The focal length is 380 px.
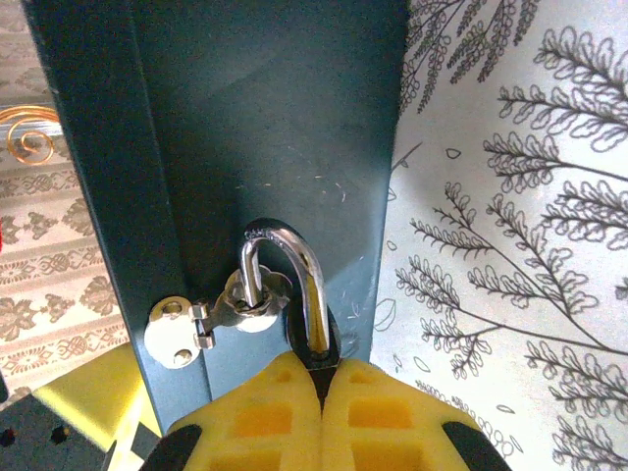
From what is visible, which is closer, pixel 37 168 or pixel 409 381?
pixel 409 381

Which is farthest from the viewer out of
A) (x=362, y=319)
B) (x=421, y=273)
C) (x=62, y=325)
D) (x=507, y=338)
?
(x=62, y=325)

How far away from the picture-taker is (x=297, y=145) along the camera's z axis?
0.092 m

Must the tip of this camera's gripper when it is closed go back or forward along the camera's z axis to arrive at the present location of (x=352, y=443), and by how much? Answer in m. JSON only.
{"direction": "back", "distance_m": 0.035}

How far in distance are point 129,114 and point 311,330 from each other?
0.059 meters

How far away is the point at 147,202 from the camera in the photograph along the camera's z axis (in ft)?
0.263

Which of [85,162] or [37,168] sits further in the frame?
[37,168]

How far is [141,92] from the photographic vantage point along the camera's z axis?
70 millimetres

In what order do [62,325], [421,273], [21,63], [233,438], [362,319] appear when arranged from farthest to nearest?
[62,325] > [21,63] > [362,319] > [421,273] > [233,438]

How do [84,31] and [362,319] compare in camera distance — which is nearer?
[84,31]

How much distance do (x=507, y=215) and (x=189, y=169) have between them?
6.7 cm

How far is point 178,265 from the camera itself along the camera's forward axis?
9.0 cm

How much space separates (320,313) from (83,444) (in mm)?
114

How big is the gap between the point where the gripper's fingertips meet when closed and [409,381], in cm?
4.4

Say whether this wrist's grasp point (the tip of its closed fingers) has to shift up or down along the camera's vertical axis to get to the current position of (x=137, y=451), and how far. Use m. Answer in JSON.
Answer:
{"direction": "down", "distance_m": 0.093}

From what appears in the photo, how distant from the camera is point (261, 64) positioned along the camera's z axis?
0.079 m

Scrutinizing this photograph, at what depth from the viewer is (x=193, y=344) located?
3.98 inches

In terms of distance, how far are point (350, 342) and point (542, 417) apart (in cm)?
6.7

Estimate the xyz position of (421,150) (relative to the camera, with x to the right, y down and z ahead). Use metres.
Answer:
(0.026, -0.021, 0.095)

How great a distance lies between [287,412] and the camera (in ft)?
0.228

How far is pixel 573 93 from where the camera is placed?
0.198 feet

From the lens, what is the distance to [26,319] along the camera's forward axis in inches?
23.79

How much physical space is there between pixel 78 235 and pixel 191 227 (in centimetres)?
68.6

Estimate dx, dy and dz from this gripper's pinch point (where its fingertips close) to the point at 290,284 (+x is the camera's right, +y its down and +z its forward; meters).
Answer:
(-0.008, -0.022, 0.012)

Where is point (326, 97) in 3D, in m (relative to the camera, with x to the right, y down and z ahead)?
(0.002, -0.032, 0.090)

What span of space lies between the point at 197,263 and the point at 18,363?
688 millimetres

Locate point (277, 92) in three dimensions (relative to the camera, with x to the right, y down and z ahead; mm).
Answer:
(-9, -31, 84)
